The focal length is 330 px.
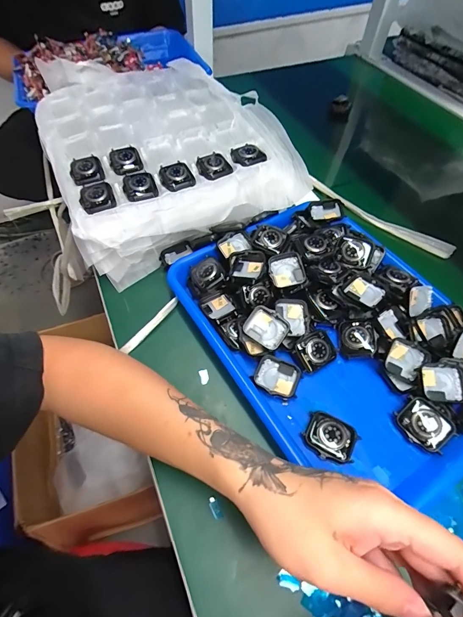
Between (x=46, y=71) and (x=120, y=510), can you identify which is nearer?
(x=46, y=71)

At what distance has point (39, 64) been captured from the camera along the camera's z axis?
55.5cm

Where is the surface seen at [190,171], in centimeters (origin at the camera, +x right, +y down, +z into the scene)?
(-5.2, -17.1, 41.6)

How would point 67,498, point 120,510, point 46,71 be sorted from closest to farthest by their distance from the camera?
point 46,71 → point 120,510 → point 67,498

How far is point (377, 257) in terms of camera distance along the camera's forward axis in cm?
39.3

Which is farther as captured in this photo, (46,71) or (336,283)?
(46,71)

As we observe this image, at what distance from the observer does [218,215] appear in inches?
15.64

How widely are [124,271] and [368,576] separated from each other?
357 mm

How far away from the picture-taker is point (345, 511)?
186mm

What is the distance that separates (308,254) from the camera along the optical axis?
0.386 metres

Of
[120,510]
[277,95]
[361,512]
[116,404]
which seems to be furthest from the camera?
[277,95]

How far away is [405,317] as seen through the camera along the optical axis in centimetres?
36.6

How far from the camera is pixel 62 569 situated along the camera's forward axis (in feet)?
1.266

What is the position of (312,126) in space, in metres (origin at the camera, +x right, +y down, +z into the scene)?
(0.239, -0.533, 0.989)

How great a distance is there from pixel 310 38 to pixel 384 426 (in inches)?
61.58

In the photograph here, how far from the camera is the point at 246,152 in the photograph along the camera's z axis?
0.427 m

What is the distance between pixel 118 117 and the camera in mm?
474

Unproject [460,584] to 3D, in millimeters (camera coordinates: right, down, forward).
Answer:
(120, 144, 175)

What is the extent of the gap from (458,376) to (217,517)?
26.3cm

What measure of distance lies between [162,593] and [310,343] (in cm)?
36.1

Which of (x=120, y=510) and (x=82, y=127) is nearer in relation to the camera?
(x=82, y=127)

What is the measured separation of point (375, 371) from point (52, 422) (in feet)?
3.157

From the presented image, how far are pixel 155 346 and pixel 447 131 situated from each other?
0.768 metres
